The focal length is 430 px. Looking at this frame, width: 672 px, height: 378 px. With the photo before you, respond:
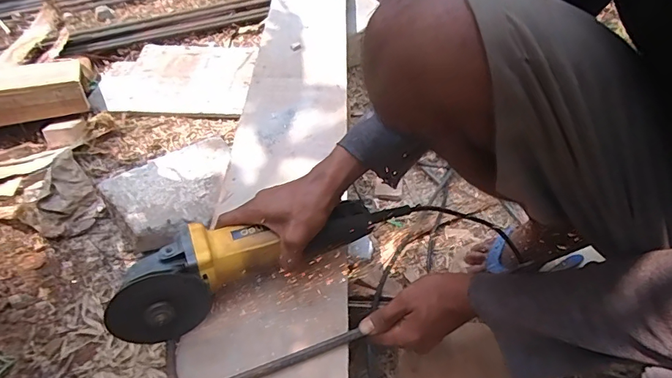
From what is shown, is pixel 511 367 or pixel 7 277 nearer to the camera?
pixel 511 367

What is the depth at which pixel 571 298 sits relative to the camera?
1.176 ft

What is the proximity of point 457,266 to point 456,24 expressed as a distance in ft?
1.652

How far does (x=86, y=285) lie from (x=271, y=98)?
42.0 centimetres

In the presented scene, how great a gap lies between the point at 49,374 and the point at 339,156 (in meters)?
0.463

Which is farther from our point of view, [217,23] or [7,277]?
[217,23]

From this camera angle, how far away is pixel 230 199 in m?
0.594

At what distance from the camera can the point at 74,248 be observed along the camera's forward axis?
0.700 meters

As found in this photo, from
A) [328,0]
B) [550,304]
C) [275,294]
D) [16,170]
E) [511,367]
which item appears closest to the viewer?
[550,304]

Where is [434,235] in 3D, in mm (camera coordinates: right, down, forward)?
(170, 81, 739)

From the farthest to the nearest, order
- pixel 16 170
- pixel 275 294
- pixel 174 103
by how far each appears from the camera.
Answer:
pixel 174 103, pixel 16 170, pixel 275 294

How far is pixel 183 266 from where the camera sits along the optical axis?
432mm

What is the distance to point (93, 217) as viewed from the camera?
2.440ft

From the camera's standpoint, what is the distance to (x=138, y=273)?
41.8 cm

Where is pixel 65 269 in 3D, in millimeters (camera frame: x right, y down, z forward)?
(-423, 126, 672)

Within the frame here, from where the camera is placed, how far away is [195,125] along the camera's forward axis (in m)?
0.942

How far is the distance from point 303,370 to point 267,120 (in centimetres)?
41.5

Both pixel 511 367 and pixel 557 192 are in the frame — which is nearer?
pixel 557 192

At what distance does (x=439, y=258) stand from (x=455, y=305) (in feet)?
0.874

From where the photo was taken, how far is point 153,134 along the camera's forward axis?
0.918 m

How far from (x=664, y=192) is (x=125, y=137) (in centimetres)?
91.2

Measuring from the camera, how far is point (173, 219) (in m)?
0.669

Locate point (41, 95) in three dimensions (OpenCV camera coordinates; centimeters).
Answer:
(-58.4, -18.5, 85.0)
